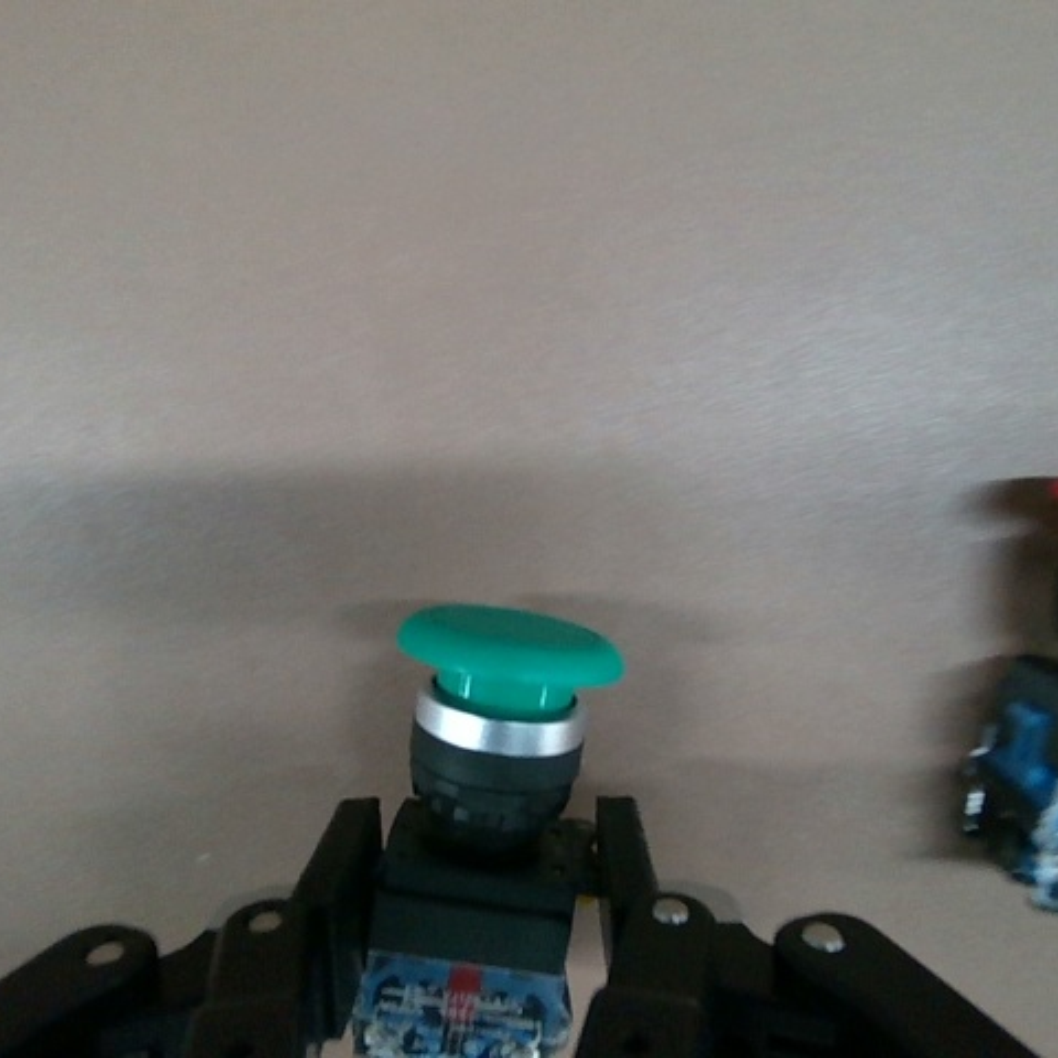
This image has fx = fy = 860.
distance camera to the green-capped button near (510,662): 0.13 metres
